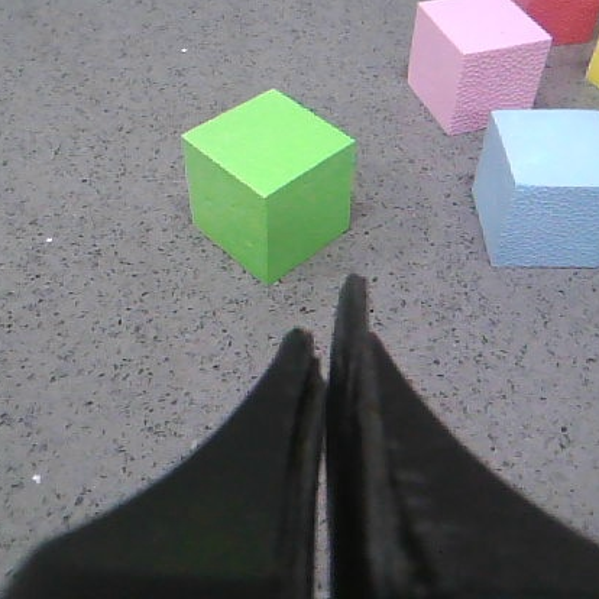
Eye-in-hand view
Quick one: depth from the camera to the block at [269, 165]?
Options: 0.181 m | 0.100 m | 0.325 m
0.325 m
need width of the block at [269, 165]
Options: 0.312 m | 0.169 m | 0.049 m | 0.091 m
0.091 m
